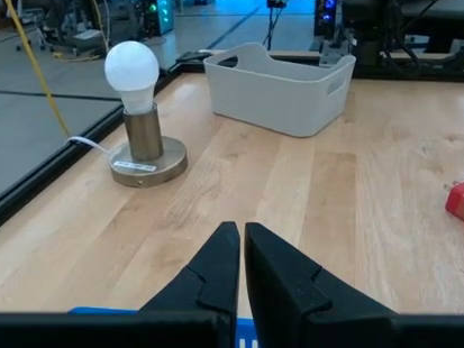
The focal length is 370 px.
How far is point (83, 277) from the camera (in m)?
0.32
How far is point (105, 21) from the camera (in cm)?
405.0
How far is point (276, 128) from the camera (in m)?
0.51
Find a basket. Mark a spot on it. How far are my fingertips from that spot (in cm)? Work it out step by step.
Where the fingertips would meet: pixel (239, 234), depth ~ 11.0 cm
Basket: pixel (285, 95), depth ~ 47.2 cm
Ahead = object depth - fingertip depth = 47.2 - 11.0 = 36.2 cm
Right of the fingertips ~ 9.5 cm
Down from the fingertips ~ -11.6 cm
Total distance = sqrt(ahead**2 + right**2 + down**2) = sqrt(36.2**2 + 9.5**2 + (-11.6)**2) = 39.2 cm
